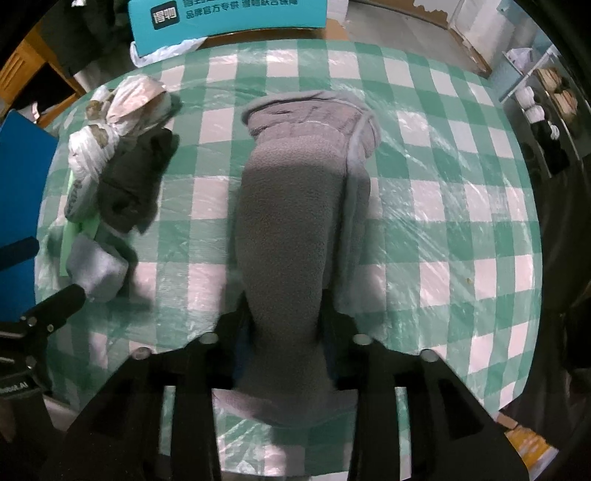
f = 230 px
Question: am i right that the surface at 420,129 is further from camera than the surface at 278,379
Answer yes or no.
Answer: yes

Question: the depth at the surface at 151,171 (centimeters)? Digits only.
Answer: 16.5

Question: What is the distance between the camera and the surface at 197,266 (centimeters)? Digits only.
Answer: 16.5

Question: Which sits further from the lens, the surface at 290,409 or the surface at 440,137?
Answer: surface at 440,137

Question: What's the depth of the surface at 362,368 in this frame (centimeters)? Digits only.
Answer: 6.2

